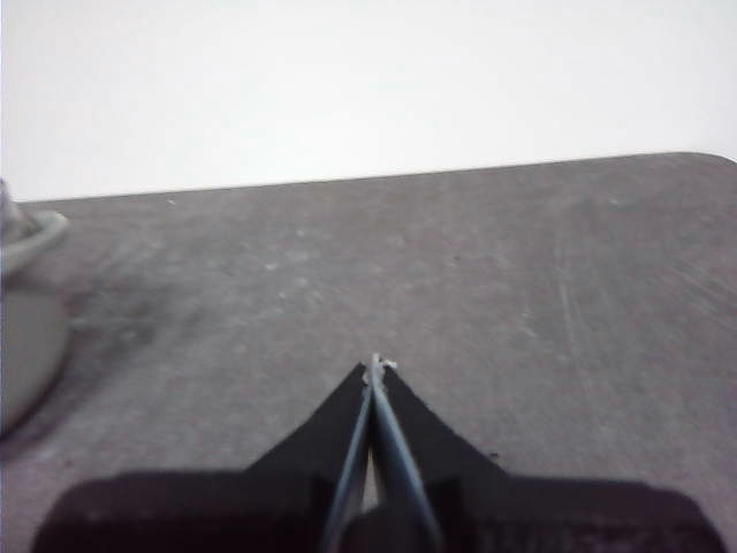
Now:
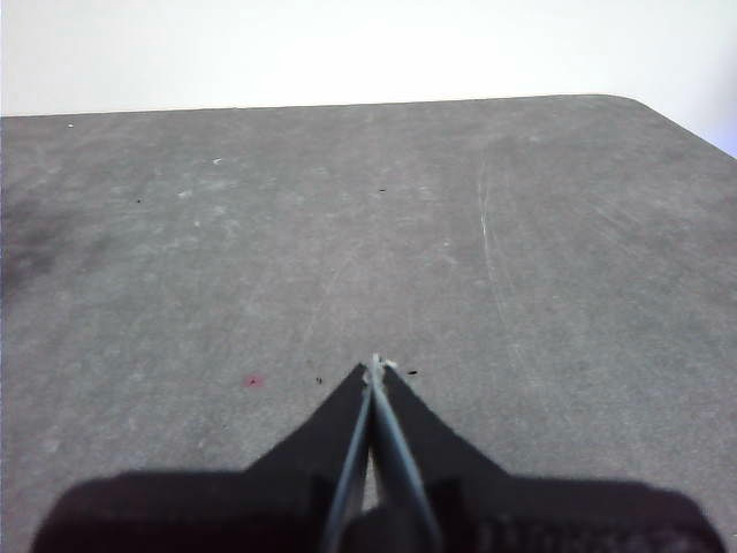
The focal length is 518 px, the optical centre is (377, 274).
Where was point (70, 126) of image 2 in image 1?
[172, 202]
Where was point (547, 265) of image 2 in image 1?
[634, 339]
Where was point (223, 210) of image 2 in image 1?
[306, 281]
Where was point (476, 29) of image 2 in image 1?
[548, 96]
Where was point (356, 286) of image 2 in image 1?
[433, 360]
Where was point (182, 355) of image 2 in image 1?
[267, 429]
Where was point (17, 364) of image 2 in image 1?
[121, 434]
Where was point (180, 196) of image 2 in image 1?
[267, 268]
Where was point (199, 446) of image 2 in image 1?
hidden
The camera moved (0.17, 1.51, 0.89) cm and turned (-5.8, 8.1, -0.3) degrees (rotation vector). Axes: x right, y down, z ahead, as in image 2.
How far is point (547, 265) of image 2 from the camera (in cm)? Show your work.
Match in image 1: (634, 339)
Lens distortion: small
With the camera's turn undone = (634, 339) rotated by (5.8, -8.1, 0.3) degrees = (546, 285)
Parallax in y = 285 − 265 = 20 px
Pixels from centre = 285 − 274 = 11 px
Depth = (focal length × move down − pixels from centre × move ahead) ÷ parallax = (518 × 1.51 − 11 × 0.89) ÷ 20 = (782.18 − 9.79) ÷ 20 = 772.39 ÷ 20 = 38.6 cm
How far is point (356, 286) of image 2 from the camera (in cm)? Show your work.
Match in image 1: (433, 360)
Lens distortion: small
With the camera's turn undone = (433, 360) rotated by (5.8, -8.1, 0.3) degrees = (359, 307)
Parallax in y = 307 − 286 = 21 px
Pixels from centre = 307 − 274 = 33 px
Depth = (focal length × move down − pixels from centre × move ahead) ÷ parallax = (518 × 1.51 − 33 × 0.89) ÷ 21 = (782.18 − 29.37) ÷ 21 = 752.81 ÷ 21 = 35.8 cm
